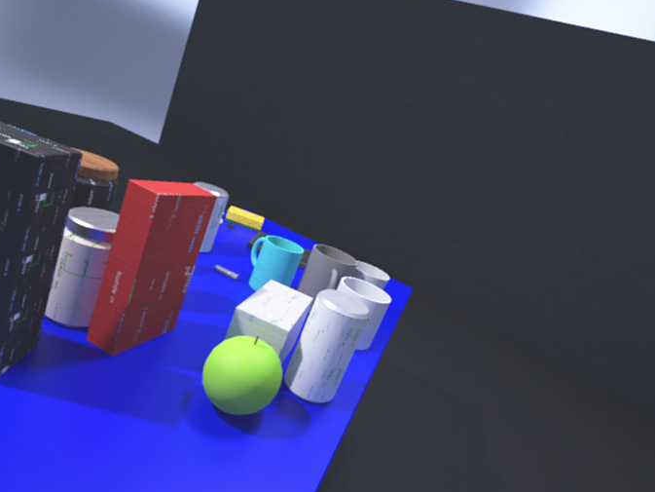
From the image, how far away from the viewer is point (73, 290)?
0.43m

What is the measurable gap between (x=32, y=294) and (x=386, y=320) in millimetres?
617

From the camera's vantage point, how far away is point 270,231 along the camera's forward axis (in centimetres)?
115.4

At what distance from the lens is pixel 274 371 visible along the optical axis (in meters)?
0.40

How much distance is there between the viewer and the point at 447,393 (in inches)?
81.06

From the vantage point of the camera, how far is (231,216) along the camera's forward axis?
108.0 centimetres

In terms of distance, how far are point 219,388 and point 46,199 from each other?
212 mm

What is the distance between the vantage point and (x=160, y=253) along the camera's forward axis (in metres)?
0.43

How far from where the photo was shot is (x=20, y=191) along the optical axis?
0.31m

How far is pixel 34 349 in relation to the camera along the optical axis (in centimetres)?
40.0

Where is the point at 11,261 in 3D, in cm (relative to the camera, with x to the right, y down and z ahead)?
(-23.8, 1.2, 32.1)

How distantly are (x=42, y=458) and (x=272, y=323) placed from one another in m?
0.22

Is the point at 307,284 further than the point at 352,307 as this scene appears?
Yes

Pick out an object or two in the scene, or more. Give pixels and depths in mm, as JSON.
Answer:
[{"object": "can", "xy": [326, 346], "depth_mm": 458}, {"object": "box", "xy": [150, 262], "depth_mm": 420}, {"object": "mug", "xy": [274, 261], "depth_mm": 711}]

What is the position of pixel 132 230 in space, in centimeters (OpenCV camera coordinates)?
(-18.6, -1.4, 40.4)

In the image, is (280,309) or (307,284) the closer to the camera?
(280,309)

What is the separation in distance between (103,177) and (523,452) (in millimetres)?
1989
